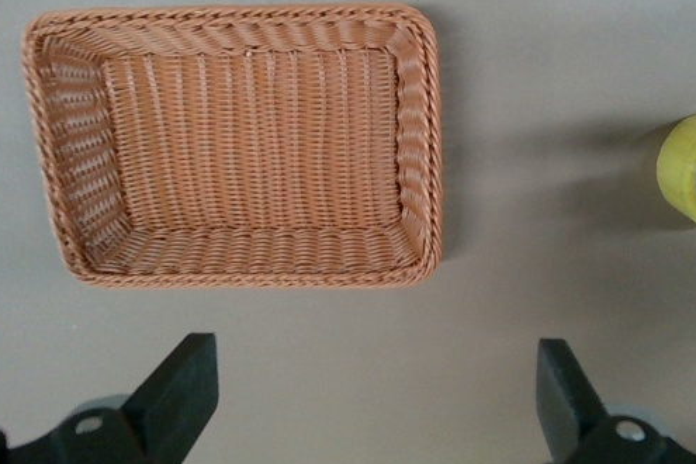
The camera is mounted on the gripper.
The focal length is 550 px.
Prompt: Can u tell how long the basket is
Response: 346 millimetres.

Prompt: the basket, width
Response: 244 millimetres.

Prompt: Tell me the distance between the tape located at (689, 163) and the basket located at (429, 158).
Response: 229 millimetres.

